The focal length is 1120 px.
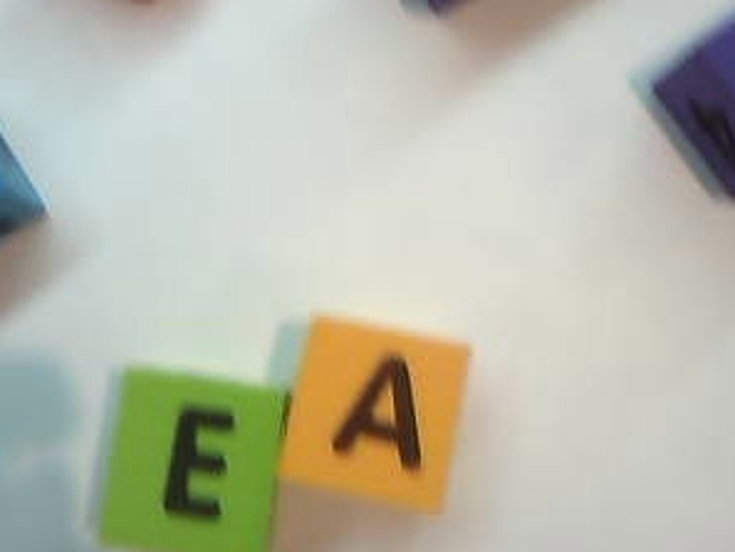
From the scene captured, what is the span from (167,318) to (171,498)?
0.075 meters

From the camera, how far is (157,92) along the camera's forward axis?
394mm

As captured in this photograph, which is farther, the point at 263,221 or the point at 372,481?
the point at 263,221

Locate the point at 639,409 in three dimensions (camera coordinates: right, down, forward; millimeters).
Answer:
(93, 45, 394)

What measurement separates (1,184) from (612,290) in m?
0.208

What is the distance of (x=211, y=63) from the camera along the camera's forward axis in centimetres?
39.5

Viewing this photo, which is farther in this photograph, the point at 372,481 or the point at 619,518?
the point at 619,518

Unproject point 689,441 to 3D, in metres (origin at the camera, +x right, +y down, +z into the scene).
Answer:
(0.109, 0.056, 0.394)

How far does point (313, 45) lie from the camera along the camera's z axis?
15.63 inches

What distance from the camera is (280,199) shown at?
1.292 ft

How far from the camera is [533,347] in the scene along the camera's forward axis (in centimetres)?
39.4

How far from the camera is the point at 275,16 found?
397 mm

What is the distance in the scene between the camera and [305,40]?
1.302ft

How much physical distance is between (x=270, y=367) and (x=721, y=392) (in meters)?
0.155

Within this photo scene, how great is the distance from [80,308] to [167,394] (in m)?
0.069

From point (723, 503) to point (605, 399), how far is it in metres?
0.052

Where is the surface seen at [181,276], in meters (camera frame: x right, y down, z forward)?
(-0.065, 0.000, 0.391)

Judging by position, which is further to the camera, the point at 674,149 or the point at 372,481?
the point at 674,149

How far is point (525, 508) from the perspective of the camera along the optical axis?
1.280ft

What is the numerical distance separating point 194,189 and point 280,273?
1.68 inches

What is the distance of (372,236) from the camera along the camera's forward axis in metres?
0.394
